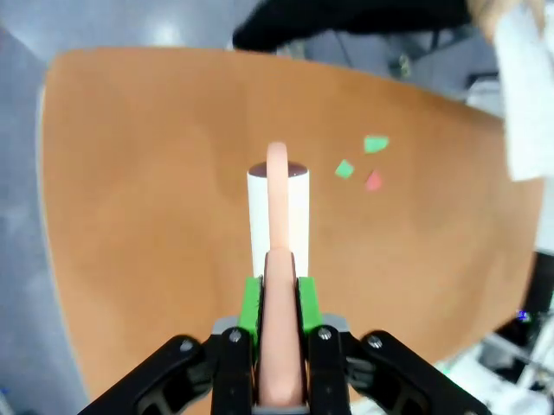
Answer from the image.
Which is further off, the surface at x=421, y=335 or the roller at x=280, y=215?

surface at x=421, y=335

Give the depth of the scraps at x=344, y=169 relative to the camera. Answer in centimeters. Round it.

42

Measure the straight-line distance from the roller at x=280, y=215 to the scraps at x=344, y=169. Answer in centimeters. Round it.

29

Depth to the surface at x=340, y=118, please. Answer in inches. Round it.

16

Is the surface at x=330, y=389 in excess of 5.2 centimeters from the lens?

yep

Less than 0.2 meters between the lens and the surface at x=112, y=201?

nope

